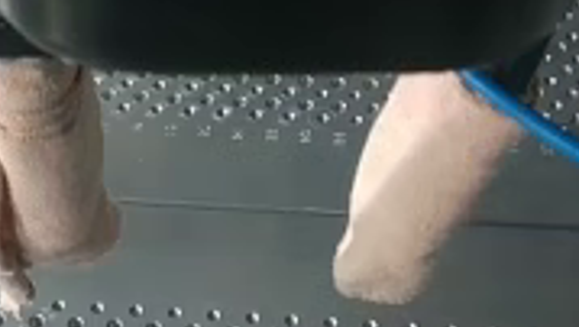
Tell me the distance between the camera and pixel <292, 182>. It's roughly 56.0 cm from the lens.
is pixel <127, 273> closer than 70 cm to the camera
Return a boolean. True
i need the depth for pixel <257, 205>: Close to 54.8 cm.
